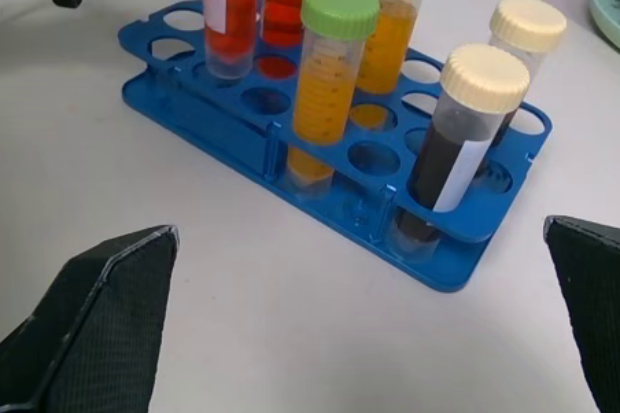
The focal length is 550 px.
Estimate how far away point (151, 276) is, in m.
0.086
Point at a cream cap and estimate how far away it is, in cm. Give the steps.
Location: (483, 76)
Endpoints: (447, 60), (522, 97)
Size in the image = √((522 − 447)² + (97 − 60)²) = 84 px
True size ≈ 3.3 cm
Depth = focal length × true size ÷ size in the image = 550 × 3.3 ÷ 84 = 21.6 cm
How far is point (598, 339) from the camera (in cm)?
8.3
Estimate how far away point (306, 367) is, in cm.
24.4
